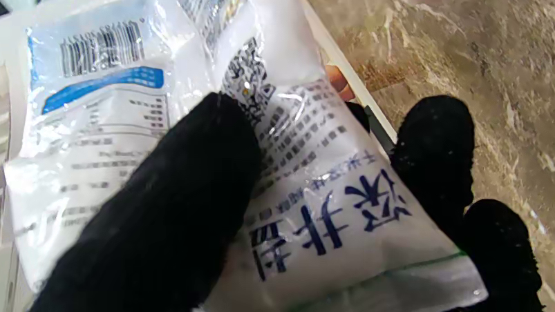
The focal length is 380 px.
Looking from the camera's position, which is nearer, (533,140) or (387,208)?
(387,208)

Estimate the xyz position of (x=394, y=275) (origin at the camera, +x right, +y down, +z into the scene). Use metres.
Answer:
(0.024, 0.024, 0.074)

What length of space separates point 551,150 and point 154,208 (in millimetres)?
274

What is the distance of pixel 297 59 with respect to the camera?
0.100 m

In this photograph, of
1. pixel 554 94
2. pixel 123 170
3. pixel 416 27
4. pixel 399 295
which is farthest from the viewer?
pixel 416 27

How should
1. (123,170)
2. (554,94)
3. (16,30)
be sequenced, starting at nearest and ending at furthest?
(123,170) → (554,94) → (16,30)

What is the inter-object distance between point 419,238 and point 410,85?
0.370 m

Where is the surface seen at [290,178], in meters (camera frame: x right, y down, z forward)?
(0.003, 0.005, 0.085)

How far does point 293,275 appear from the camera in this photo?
0.255ft

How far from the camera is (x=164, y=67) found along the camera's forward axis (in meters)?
0.134

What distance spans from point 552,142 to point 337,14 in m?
0.356

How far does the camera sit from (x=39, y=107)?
0.439 ft

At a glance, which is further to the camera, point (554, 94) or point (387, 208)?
point (554, 94)

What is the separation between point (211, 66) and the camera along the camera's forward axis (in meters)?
0.121

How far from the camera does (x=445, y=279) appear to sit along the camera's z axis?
72 mm

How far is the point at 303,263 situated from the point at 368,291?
0.57 inches

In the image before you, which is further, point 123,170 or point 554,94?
point 554,94

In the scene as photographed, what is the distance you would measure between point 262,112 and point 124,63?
6.7cm

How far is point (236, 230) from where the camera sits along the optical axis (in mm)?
82

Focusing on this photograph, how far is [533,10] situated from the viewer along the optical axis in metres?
0.228

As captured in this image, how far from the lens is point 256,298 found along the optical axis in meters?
0.078

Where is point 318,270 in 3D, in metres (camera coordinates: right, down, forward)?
(0.009, 0.024, 0.077)

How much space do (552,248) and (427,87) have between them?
181 mm
